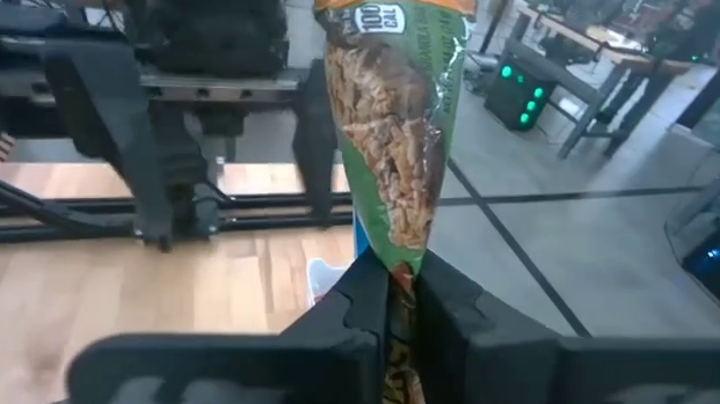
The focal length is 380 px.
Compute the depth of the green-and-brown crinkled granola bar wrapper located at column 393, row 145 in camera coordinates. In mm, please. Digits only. 88
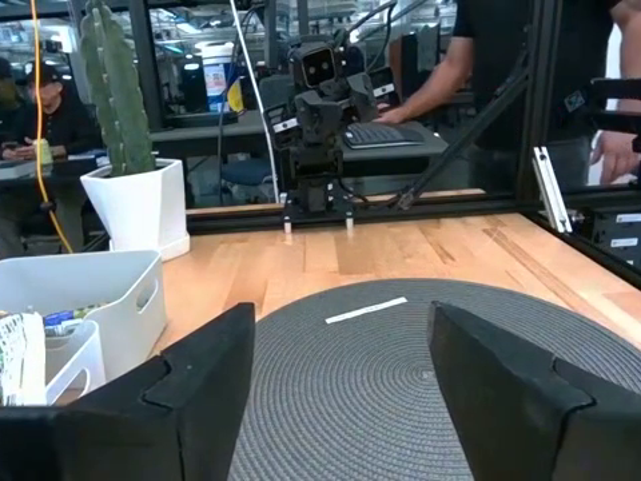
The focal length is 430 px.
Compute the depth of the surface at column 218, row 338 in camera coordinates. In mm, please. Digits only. 82
